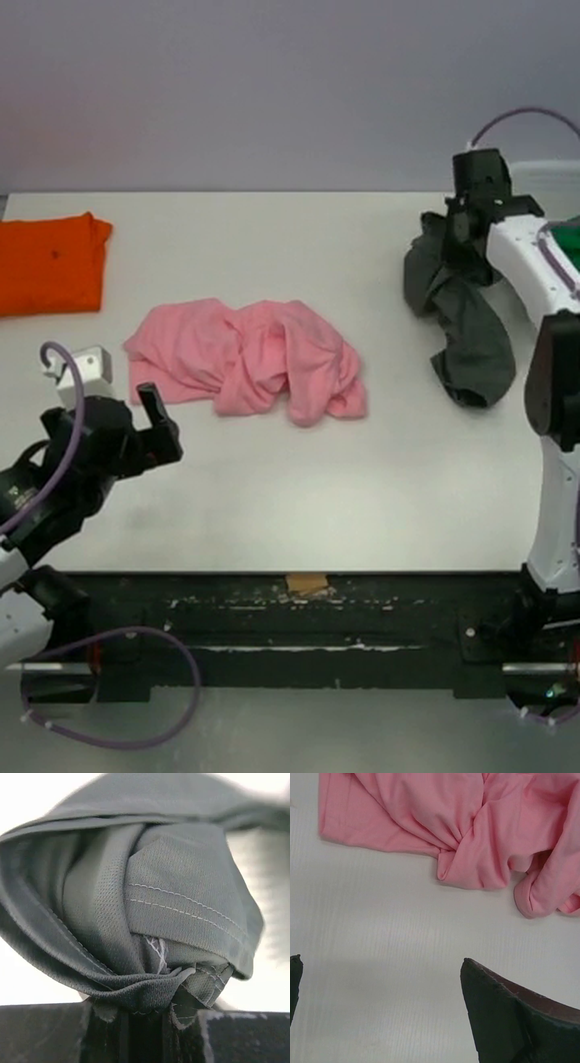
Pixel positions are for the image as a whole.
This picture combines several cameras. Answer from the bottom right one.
is the camera less than 10 centimeters away from the crumpled pink t-shirt at column 461, row 827
Answer yes or no.
no
9.8 centimeters: is the point at column 302, row 1025 farther than that from the camera? Answer yes or no.
yes
What's the range from the camera to the point at column 409, row 870? A rough figure will do.
It's 29 centimeters away.
is the point at column 521, row 786 further away than 64 centimeters from cam
Answer yes or no.
no
Hey, which is nearer the camera, the point at column 467, row 947 or the point at column 328, row 898?
The point at column 328, row 898 is closest.
Find which of the point at column 341, row 792 and the point at column 478, row 948 lies farther from the camera.
That's the point at column 478, row 948.
distance the crumpled pink t-shirt at column 461, row 827 and the point at column 467, row 947
A rough figure will do.
Close to 13 centimeters.
